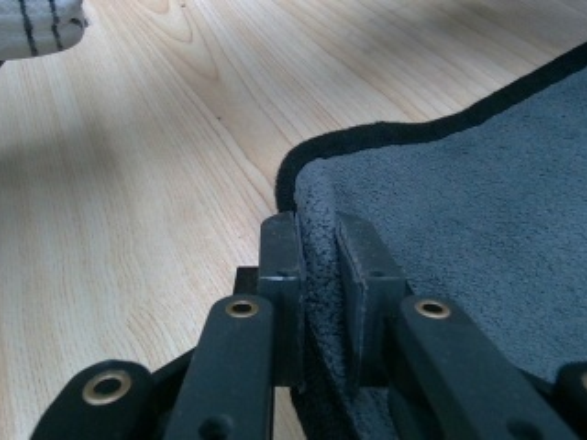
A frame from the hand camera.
[request] Depth estimate for the spot at column 409, row 88, please.
[reply] 18.1 cm
[request] How far is the cloth @ column 512, row 200 from where the picture was taken?
[reply] 12.5 cm
[request] What is the depth value of the spot at column 189, row 138?
[reply] 17.7 cm
[request] How far does the spot at column 65, row 318 lie from the point of view of this shot?
[reply] 13.5 cm
[request] What's the camera's distance to the spot at column 531, row 334?
[reply] 9.4 cm
[request] Depth of the spot at column 182, row 87 from the viewer?
[reply] 19.8 cm
[request] The spot at column 143, row 213 and the spot at column 477, row 195: which of them is farther from the lens?
[reply] the spot at column 143, row 213
